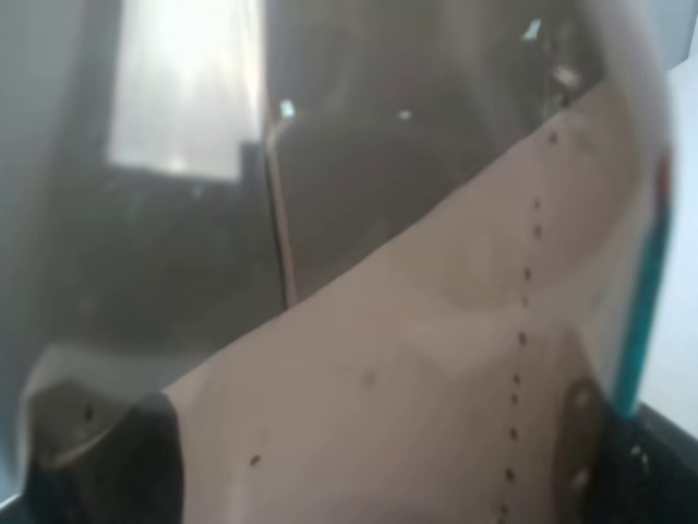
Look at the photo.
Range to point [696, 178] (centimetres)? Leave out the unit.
44.2

